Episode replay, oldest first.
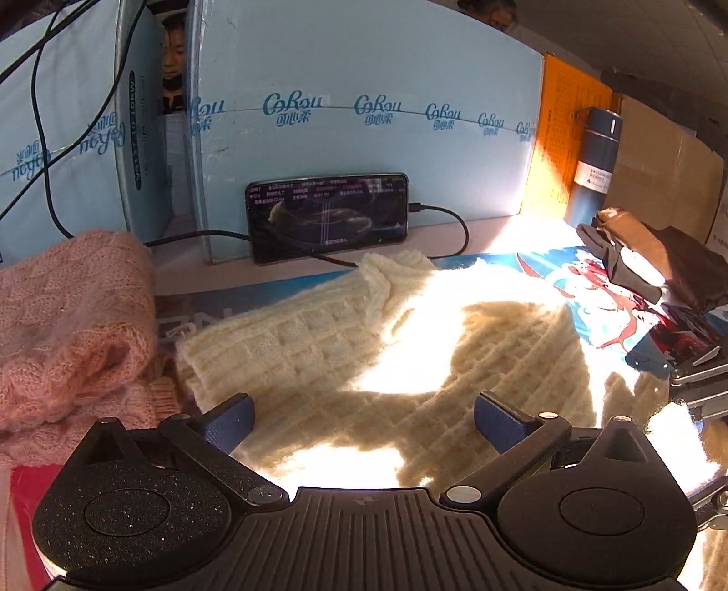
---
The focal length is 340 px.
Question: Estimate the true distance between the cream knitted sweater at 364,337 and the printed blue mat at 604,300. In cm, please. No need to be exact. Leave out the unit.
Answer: 26

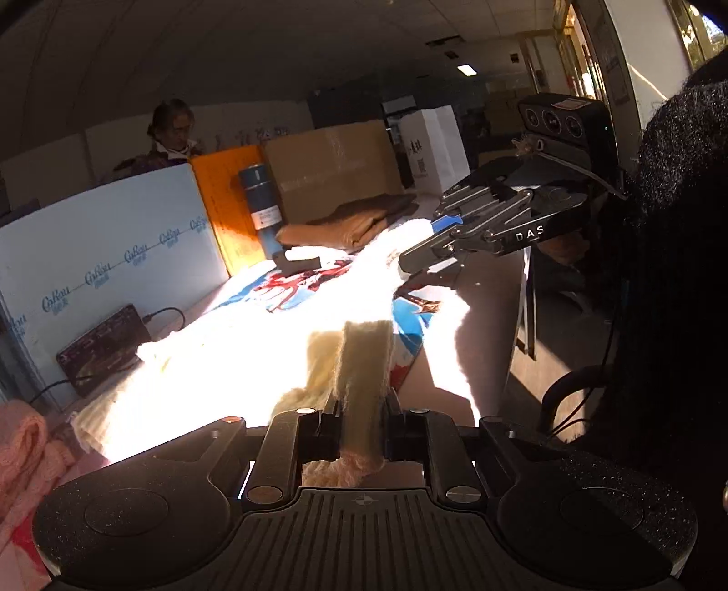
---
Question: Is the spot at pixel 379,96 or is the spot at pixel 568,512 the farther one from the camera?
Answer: spot at pixel 379,96

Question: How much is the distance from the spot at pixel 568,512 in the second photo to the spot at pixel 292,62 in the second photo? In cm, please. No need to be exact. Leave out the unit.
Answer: 483

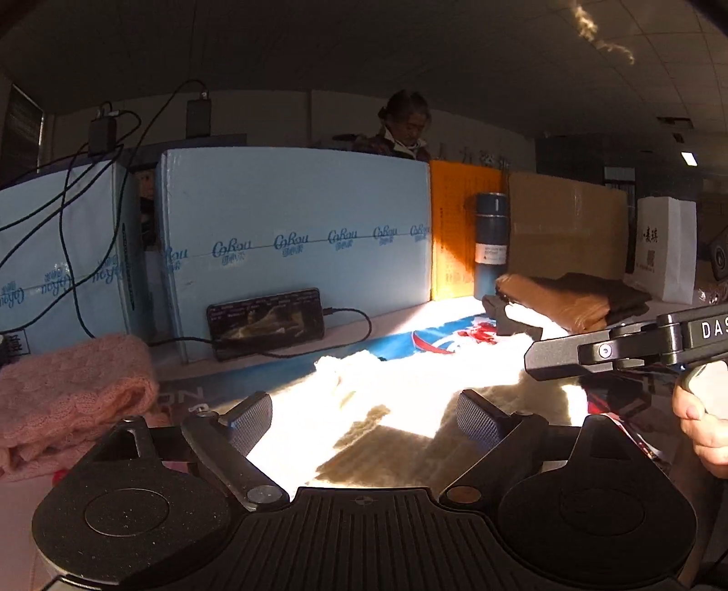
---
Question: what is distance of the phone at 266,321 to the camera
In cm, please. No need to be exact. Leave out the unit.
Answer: 43

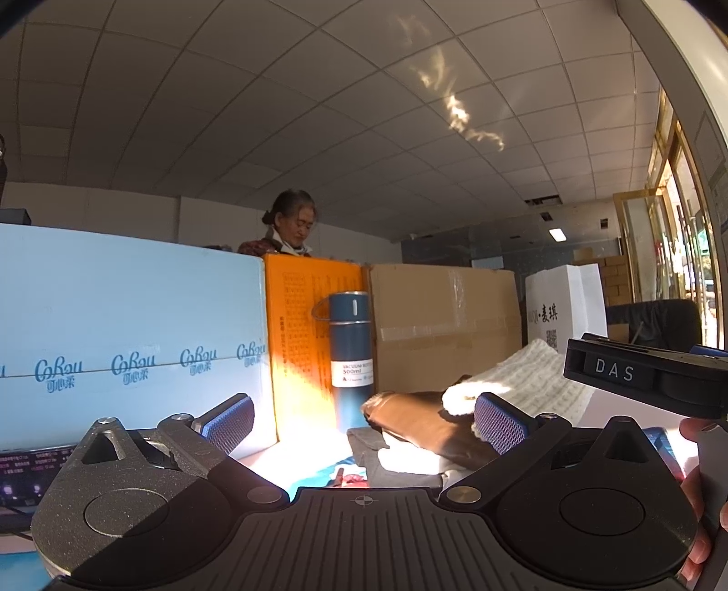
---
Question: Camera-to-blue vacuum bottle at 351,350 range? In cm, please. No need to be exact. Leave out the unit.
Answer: 50

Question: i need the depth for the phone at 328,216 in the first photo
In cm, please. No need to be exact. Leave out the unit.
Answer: 30

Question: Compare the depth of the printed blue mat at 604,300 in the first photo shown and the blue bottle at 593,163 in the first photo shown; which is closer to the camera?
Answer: printed blue mat

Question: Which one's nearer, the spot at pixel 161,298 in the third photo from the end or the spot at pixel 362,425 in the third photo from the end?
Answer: spot at pixel 362,425 in the third photo from the end

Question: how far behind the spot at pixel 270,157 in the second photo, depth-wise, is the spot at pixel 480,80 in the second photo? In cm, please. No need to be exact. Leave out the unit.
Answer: 422

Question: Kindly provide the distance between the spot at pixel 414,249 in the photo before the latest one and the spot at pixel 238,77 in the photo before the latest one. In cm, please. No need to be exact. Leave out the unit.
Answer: 370

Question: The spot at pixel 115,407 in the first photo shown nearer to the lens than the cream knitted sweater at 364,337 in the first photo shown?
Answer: yes

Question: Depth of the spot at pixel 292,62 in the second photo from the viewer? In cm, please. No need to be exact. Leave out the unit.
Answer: 346

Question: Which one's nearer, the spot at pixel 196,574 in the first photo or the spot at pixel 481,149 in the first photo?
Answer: spot at pixel 196,574 in the first photo

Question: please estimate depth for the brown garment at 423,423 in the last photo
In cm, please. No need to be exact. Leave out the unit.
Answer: 36

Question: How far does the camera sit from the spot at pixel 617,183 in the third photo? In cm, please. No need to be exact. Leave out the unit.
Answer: 451

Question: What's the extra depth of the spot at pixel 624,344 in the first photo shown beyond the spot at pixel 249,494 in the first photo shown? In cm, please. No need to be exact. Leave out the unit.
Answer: 16

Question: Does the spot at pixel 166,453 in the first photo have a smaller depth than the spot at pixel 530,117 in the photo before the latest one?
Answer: yes

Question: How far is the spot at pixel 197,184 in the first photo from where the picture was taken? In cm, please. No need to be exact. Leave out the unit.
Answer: 24

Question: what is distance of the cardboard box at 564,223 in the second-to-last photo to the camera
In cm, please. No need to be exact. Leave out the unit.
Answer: 68

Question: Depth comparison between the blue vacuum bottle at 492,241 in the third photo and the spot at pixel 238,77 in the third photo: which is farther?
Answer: spot at pixel 238,77 in the third photo

